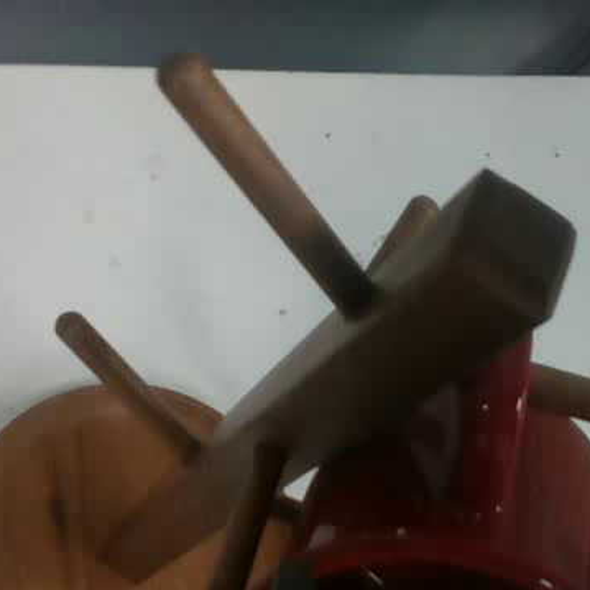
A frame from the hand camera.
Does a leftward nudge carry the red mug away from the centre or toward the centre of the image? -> toward the centre
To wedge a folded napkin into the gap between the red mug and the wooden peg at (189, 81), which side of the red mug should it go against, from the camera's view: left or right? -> left
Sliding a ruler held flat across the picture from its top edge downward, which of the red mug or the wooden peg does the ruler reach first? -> the wooden peg
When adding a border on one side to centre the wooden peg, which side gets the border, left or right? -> left
